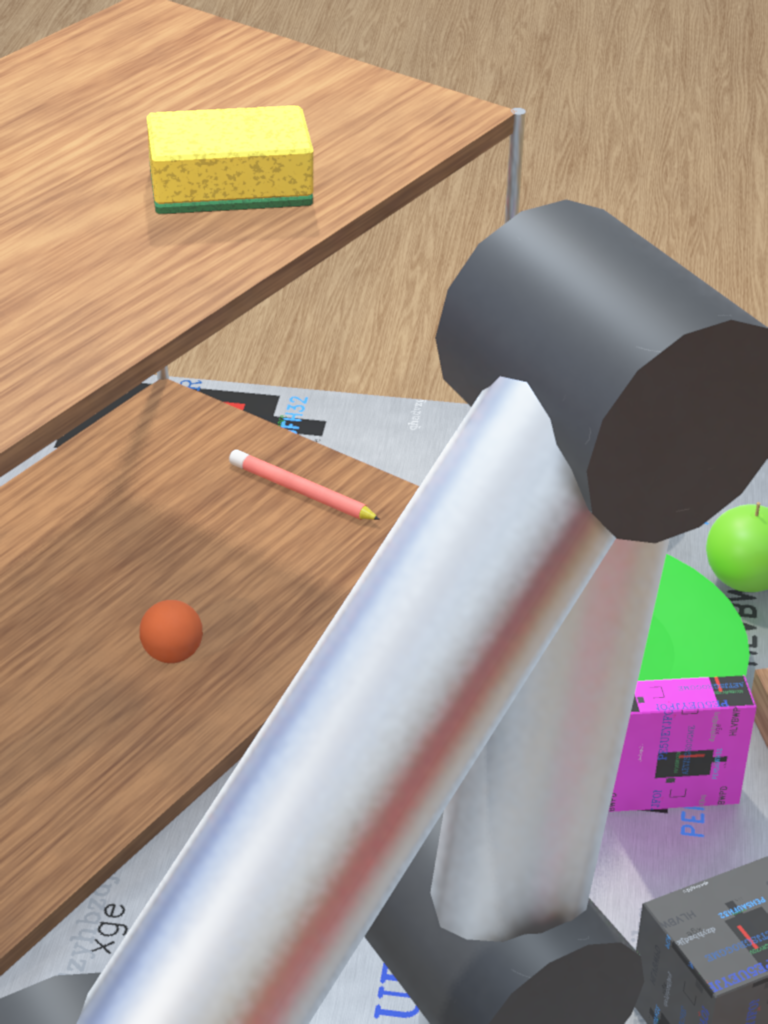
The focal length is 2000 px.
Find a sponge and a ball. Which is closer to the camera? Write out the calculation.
Sponge: at (230, 160), depth ≈ 108.1 cm
Ball: at (171, 631), depth ≈ 123.6 cm
Comparison: 108.1 < 123.6
Answer: sponge
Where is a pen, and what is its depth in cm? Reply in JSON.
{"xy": [301, 486], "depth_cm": 140.0}
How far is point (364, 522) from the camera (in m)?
1.383
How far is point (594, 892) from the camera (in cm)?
113.2
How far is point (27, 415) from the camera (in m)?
0.937
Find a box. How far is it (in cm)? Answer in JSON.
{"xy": [685, 744], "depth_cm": 115.4}
